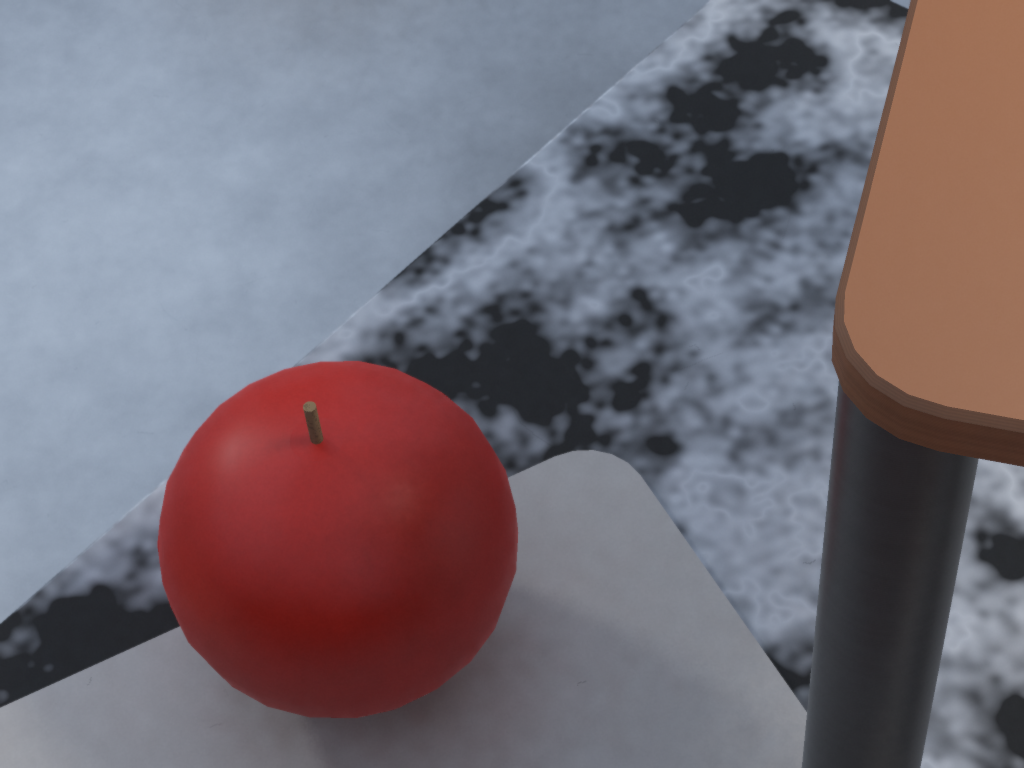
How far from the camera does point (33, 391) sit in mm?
1556

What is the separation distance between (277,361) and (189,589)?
116.5cm

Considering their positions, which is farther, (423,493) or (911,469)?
(423,493)

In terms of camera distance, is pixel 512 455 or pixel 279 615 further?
pixel 512 455

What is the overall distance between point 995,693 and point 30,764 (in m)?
0.203

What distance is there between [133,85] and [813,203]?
1.318m

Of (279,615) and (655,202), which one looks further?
(655,202)

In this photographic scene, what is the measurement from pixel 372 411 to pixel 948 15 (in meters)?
0.168

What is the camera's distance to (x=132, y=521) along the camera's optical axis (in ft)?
1.557

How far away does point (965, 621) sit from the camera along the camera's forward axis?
0.444 m

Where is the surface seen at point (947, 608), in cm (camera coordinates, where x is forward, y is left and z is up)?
(29.3, -6.2, -3.2)

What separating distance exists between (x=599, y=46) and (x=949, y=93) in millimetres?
1517

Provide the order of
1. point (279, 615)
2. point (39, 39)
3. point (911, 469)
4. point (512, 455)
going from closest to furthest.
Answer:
point (911, 469) < point (279, 615) < point (512, 455) < point (39, 39)

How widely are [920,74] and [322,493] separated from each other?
0.550 feet

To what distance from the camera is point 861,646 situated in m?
0.295

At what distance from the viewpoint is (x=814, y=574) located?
454mm

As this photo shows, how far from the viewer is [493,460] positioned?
416mm

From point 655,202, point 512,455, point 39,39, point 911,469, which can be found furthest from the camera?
point 39,39

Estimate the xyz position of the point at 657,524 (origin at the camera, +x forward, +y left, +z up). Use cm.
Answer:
(46.2, -3.3, -3.1)

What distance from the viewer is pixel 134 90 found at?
1758 mm

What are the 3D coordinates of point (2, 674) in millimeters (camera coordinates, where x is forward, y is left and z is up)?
(451, 111, -63)

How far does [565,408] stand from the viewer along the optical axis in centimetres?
48.7

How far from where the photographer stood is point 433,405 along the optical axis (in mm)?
412
